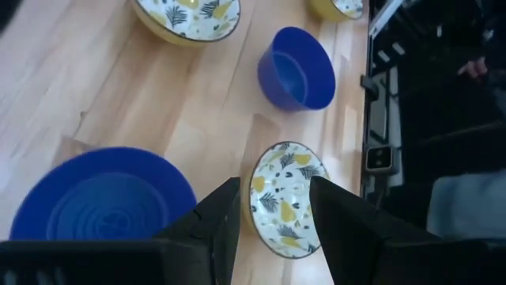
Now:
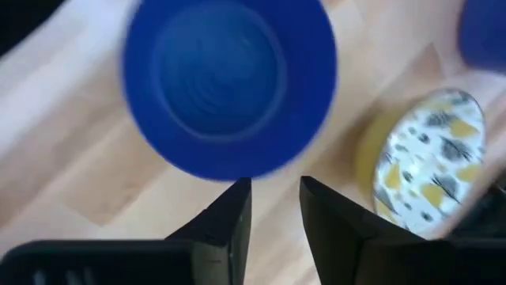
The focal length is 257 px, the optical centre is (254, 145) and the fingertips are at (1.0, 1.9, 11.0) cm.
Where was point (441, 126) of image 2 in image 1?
[290, 162]
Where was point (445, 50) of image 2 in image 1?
[268, 111]
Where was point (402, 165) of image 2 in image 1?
[287, 200]
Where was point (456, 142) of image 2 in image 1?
[305, 167]
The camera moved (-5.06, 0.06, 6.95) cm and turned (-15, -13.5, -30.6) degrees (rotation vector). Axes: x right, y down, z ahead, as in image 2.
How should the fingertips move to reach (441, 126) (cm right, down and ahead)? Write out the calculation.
In image 1: (290, 162)
Lens distortion: small
With the camera's turn undone = (290, 162) rotated by (15, 13.5, 30.6) degrees = (356, 130)
Parallax in x = 356 - 441 = -85 px
Pixels from centre = 356 - 254 = 102 px
Depth = (focal length * move right - pixels from centre * move ahead) / parallax = (257 * (-5.06) - 102 * 6.95) / (-85) = (-1300.42 - 708.9) / (-85) = -2009.32 / (-85) = 23.6 cm
Right of the camera ~ 17.4 cm
Down from the camera ~ -1.8 cm
Offset = (right, down, depth) - fingertips = (17.4, -1.8, 23.6) - (1.0, 1.9, 11.0) = (16.4, -3.7, 12.6) cm
Is that point where the fingertips would close? no
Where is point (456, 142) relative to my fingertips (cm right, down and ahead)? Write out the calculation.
In image 1: (305, 167)
Lens distortion: small
With the camera's turn undone = (305, 167) rotated by (15, 13.5, 30.6) degrees = (367, 143)
Parallax in x = 367 - 456 = -89 px
Pixels from centre = 367 - 254 = 113 px
Depth = (focal length * move right - pixels from centre * move ahead) / parallax = (257 * (-5.06) - 113 * 6.95) / (-89) = (-1300.42 - 785.35) / (-89) = -2085.77 / (-89) = 23.4 cm
Right of the camera ~ 18.7 cm
Down from the camera ~ -0.3 cm
Offset = (right, down, depth) - fingertips = (18.7, -0.3, 23.4) - (1.0, 1.9, 11.0) = (17.7, -2.2, 12.4) cm
Is that point where the fingertips would close? no
